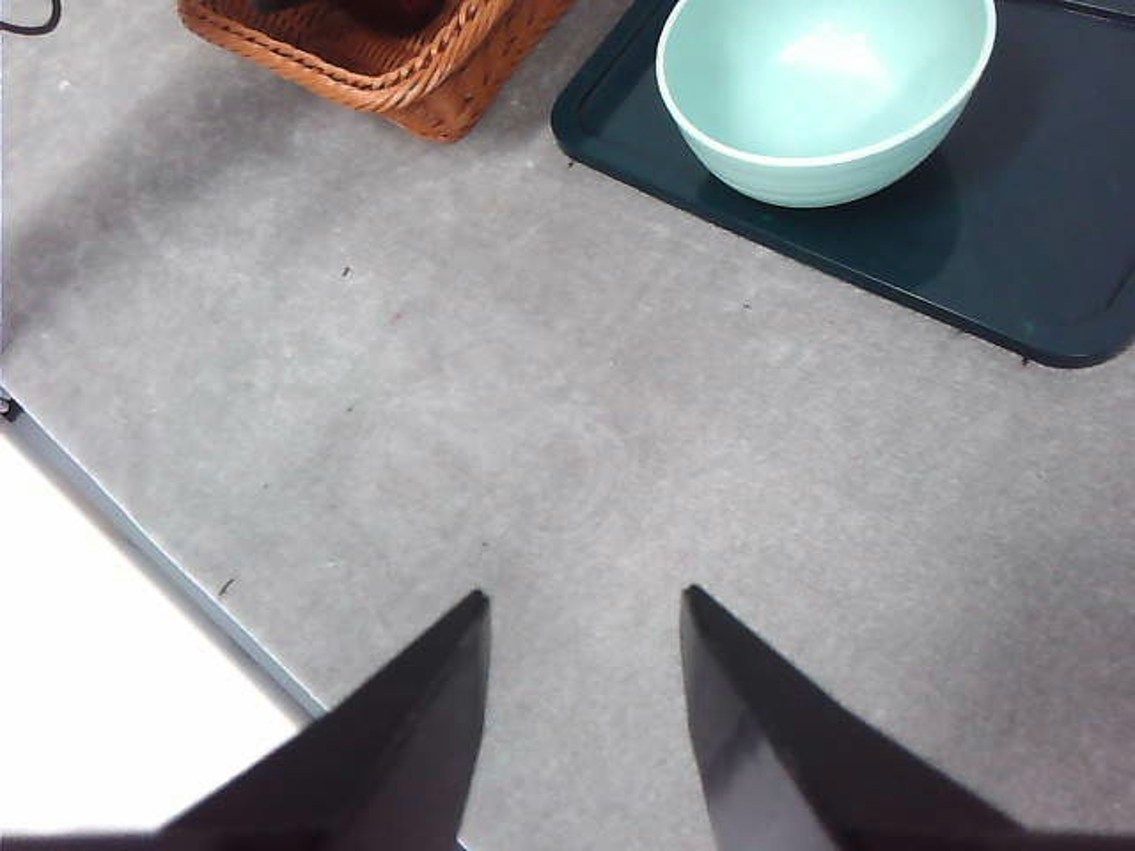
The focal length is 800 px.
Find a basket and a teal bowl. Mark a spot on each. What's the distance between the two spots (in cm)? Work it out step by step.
Basket: at (435, 78), depth ≈ 34.4 cm
Teal bowl: at (809, 101), depth ≈ 34.9 cm
Offset across the image ≈ 16.2 cm
Depth offset = 34.9 - 34.4 = 0.5 cm
Total distance = sqrt(offset across the image^2 + depth offset^2) = sqrt(16.2^2 + 0.5^2) = 16.2 cm
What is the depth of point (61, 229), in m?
0.469
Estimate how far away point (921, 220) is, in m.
0.317
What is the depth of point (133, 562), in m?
0.364
